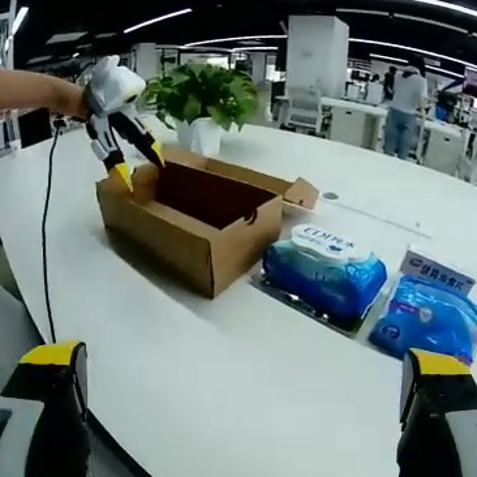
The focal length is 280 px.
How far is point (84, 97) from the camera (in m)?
0.327
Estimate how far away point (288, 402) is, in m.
0.217
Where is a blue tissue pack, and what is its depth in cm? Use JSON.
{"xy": [317, 265], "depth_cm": 31.2}
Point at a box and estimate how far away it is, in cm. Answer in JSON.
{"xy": [201, 213], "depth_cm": 50.3}
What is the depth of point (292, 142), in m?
1.053
